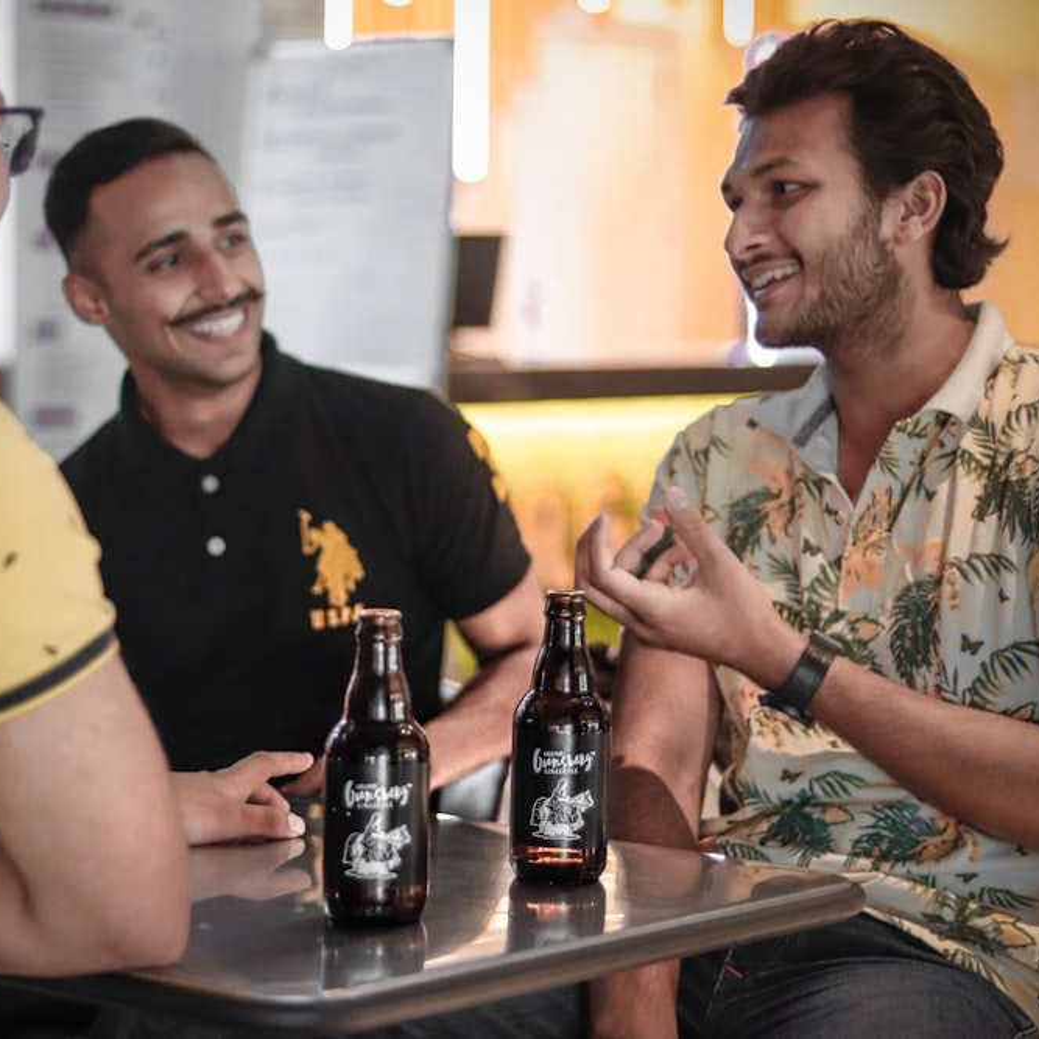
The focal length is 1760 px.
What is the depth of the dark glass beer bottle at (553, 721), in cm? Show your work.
Edges: (566, 591), (556, 886)
Actual size: about 27.5 cm
Apparent size = sqrt((566 - 556)^2 + (886 - 591)^2) = 295 px
Distance = focal length * actual size / apparent size = 1760 * 27.5 / 295 = 164.1 cm
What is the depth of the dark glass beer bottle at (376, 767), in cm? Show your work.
Edges: (376, 608), (376, 927)
Actual size: about 26.1 cm
Apparent size = 927 - 608 = 319 px
Distance = focal length * actual size / apparent size = 1760 * 26.1 / 319 = 144.0 cm
